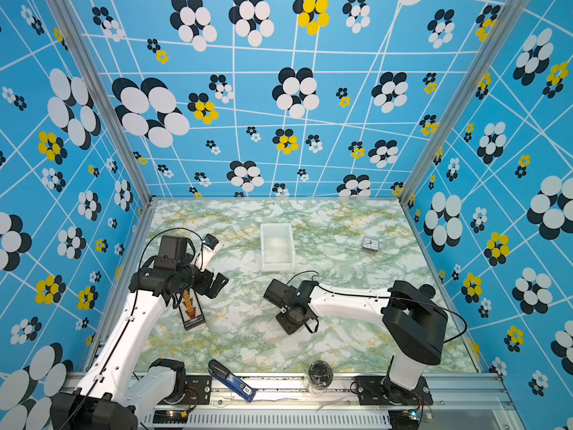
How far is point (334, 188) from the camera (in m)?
1.238
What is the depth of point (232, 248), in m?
1.061
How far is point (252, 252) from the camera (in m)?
1.045
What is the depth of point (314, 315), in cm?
62.1
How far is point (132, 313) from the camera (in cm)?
47.9
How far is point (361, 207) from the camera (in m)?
1.191
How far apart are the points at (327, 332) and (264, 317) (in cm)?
20.7
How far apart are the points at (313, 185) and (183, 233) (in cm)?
61.4
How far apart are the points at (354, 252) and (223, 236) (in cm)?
52.6
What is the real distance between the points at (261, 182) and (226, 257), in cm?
38.3
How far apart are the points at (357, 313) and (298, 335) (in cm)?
36.8
